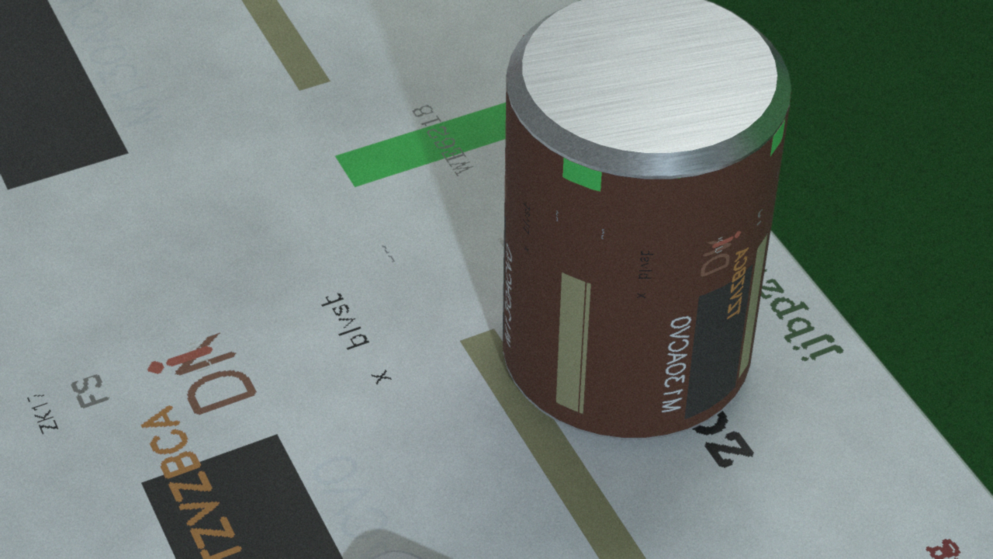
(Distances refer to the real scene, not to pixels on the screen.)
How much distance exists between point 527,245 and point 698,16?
0.250 feet

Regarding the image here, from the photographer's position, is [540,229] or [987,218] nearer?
[540,229]

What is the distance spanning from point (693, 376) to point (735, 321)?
1.9 centimetres

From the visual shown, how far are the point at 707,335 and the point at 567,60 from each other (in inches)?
3.35

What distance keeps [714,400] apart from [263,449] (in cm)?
13.0

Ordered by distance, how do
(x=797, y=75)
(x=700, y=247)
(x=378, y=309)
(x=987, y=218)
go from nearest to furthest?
(x=700, y=247), (x=378, y=309), (x=987, y=218), (x=797, y=75)

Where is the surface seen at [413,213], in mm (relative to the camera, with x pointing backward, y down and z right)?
(-624, -21, -27)

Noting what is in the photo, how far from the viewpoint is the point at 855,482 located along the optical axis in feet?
1.801

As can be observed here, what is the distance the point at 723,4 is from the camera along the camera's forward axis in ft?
7.092

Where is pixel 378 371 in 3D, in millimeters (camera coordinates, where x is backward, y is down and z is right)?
(-577, 27, -35)

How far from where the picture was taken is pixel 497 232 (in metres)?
0.618

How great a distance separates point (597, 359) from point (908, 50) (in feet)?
5.422

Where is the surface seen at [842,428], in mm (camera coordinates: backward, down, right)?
(-563, 43, 100)

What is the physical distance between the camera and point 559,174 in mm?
492

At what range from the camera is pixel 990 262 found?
1.883 meters

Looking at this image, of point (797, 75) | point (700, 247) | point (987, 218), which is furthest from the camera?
point (797, 75)

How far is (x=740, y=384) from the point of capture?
56.5 centimetres

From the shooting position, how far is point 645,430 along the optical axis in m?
0.551

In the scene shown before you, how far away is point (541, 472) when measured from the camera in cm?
55.1

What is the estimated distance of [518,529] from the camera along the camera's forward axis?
53.7 cm

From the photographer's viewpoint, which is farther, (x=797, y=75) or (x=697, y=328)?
(x=797, y=75)

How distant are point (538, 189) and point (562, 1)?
0.701 feet

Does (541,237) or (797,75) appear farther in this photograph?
(797,75)
